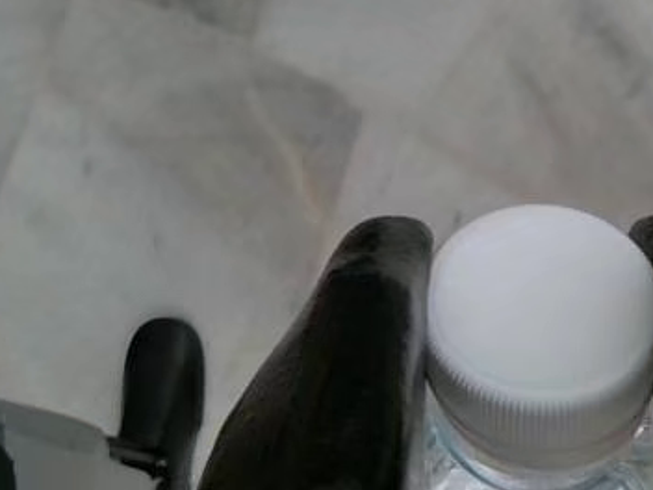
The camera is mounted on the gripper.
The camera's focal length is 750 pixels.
[request] What depth would a depth sensor at the camera report for the spot at pixel column 23, row 266?
1) 1676 millimeters
2) 762 millimeters
3) 346 millimeters
4) 158 millimeters
[reply] 2) 762 millimeters
[request] What depth does the camera see the spot at pixel column 583, row 244 at?
1) 87 millimeters
2) 158 millimeters
[reply] 1) 87 millimeters
[request] Estimate the camera's range to the spot at pixel column 76, row 147.
1) 760 millimeters
2) 1661 millimeters
[reply] 1) 760 millimeters
[request] Please tell me the depth of the spot at pixel column 345, row 56 as seen from the camera.
1) 1182 millimeters
2) 429 millimeters
3) 712 millimeters
4) 1962 millimeters
[reply] 3) 712 millimeters
[request] camera to the spot at pixel column 75, row 342 distance pls
1) 499 millimeters
2) 745 millimeters
[reply] 2) 745 millimeters
[request] So how far away from us is the spot at pixel column 269, row 132 in this picture?
1) 720 millimeters
2) 489 millimeters
[reply] 1) 720 millimeters
[request] Could you check if the spot at pixel column 648, row 205 is closer to the camera than 290 millimeters?
1) Yes
2) No
[reply] 2) No
